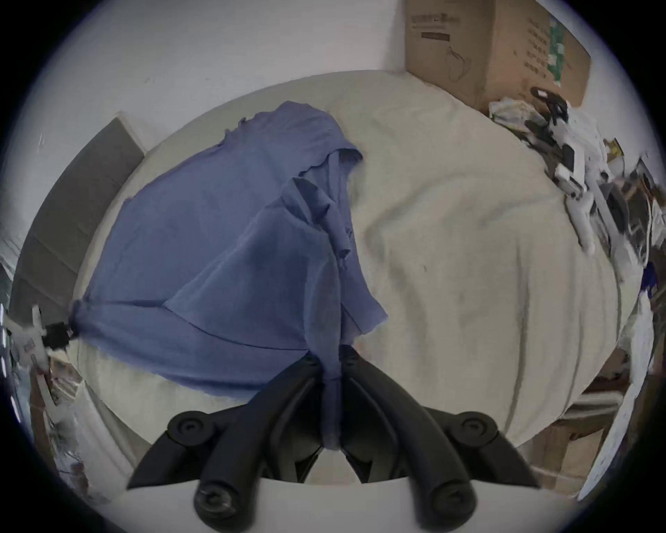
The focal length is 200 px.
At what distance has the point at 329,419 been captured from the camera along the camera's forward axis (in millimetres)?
82

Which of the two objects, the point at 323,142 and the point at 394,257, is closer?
the point at 394,257

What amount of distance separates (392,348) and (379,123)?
13.00 inches

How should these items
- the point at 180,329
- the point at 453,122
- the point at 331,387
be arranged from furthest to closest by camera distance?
the point at 453,122, the point at 180,329, the point at 331,387

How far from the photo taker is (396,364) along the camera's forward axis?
0.391 feet

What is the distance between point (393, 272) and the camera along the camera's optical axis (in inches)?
5.91

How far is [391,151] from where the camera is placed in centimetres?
22.4

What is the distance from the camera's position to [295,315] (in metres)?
0.147

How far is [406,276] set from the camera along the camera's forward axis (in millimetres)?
147

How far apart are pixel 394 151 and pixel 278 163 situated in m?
0.156

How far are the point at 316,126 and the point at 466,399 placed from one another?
14.84 inches

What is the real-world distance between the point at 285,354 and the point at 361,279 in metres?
0.081

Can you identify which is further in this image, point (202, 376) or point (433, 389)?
point (202, 376)

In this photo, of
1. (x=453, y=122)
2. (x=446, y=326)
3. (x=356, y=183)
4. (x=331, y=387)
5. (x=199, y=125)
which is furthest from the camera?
(x=199, y=125)

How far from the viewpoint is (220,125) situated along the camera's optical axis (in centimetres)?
41.6

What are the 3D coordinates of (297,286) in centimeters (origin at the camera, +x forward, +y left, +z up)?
(15.6, 2.9, -1.6)

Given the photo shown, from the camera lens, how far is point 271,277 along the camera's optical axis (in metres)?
0.162

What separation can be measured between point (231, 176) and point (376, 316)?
10.63 inches

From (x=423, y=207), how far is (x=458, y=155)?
137 millimetres

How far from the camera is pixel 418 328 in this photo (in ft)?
0.419

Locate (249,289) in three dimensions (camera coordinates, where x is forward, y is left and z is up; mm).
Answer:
(159, 71, -20)

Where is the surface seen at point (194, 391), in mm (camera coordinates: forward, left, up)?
(132, 132, -119)

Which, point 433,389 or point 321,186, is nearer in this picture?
point 433,389
